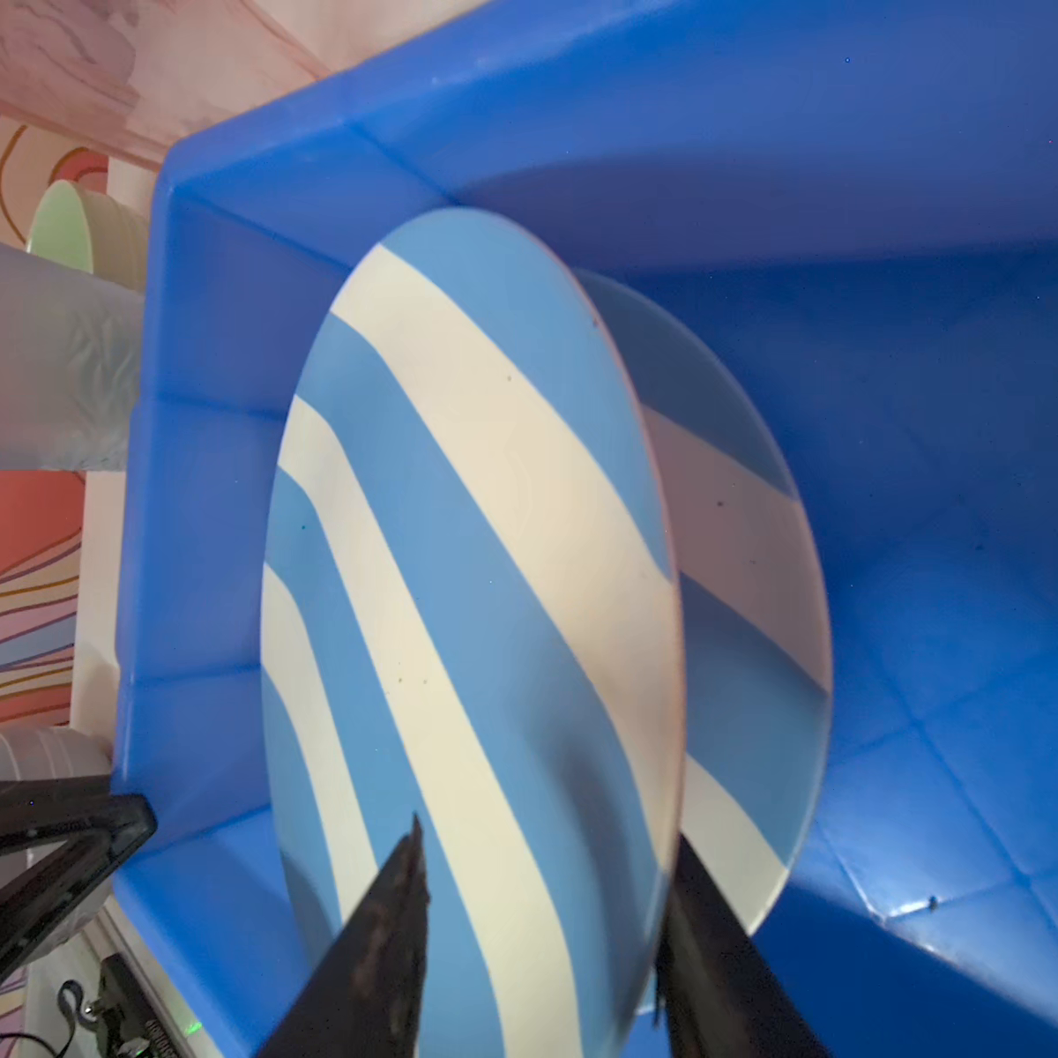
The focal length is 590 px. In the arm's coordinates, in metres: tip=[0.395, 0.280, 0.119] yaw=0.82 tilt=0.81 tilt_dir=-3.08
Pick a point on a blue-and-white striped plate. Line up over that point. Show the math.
Blue-and-white striped plate: at (459, 549)
Going straight down, the gripper lands at: (557, 847)
Gap right in the picture ≈ -0.038 m
Gap up in the picture ≈ 0.048 m
Picture right, in the arm's axes = (cos(yaw), sin(yaw)) = (cos(0.82), sin(0.82)) = (0.682, 0.731)
Picture up, in the arm's axes = (-sin(yaw), cos(yaw)) = (-0.731, 0.682)
Move = gap right × picture right + gap up × picture up = -0.038 × (0.682, 0.731) + 0.048 × (-0.731, 0.682) = (-0.061, 0.005) m
New position = tip + move = (0.395, 0.280) + (-0.061, 0.005) = (0.334, 0.285) m
Distance to move = √((-0.061)² + 0.005²) = 0.061 m
Lined up before the move (within 0.02 m)? 0.061 ≥ 0.02, so no
